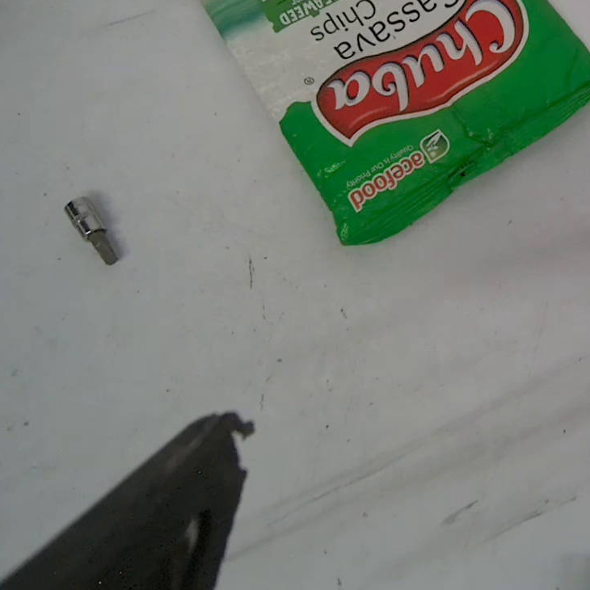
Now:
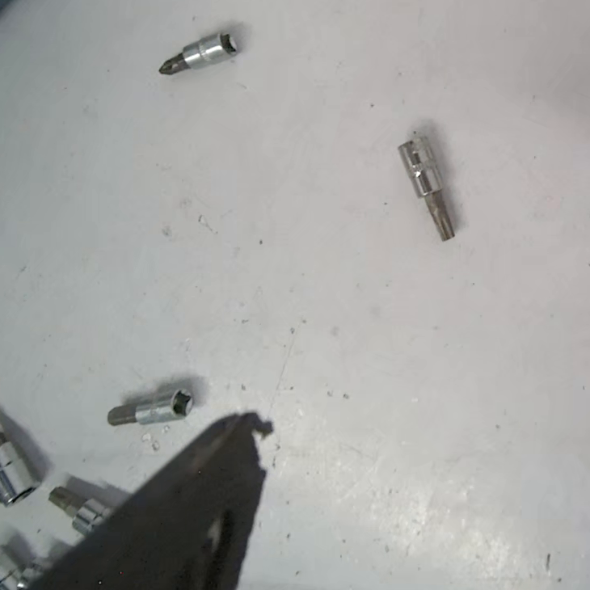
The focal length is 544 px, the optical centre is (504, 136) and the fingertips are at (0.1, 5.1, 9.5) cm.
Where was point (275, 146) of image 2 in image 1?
out of view
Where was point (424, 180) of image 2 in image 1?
[84, 224]
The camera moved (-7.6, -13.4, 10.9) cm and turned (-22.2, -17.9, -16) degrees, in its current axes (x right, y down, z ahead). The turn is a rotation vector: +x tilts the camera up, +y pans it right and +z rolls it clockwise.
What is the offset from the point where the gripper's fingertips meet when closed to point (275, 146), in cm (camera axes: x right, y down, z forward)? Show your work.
In image 1: out of view, so can't triangulate
Estimated depth ≈ 21.6 cm
Right of the camera = (x - centre x) · depth / focal length = (275 - 504) · 21.6 / 544 = -9.1 cm
Down from the camera = (y - centre y) · depth / focal length = (146 - 136) · 21.6 / 544 = 0.4 cm
From the fingertips = (right, down, depth) - fingertips = (-9.1, 0.4, 21.6) - (0.1, 5.1, 9.5) = (-9.2, -4.7, 12.1) cm
Between the fingers? no
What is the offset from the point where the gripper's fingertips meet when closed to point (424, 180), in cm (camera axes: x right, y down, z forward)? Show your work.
In image 1: (84, 224)
Lens distortion: small
Corrected for the turn = (84, 224) rotated by (22.2, 17.9, 16) degrees = (316, -70)
Parallax in y = -70 - 180 = -250 px
Pixels from centre = -70 - 136 = -206 px
Depth = (focal length · move down - pixels from centre · move ahead) / parallax = (544 · (-13.4) - (-206) · 10.9) / (-250) = (-7289.6 - (-2245.4)) / (-250) = -5044.2 / (-250) = 20.2 cm
Right of the camera = (x - centre x) · depth / focal length = (424 - 504) · 20.2 / 544 = -3.0 cm
Down from the camera = (y - centre y) · depth / focal length = (180 - 136) · 20.2 / 544 = 1.6 cm
From the fingertips = (right, down, depth) - fingertips = (-3.0, 1.6, 20.2) - (0.1, 5.1, 9.5) = (-3.1, -3.5, 10.7) cm
Between the fingers? no
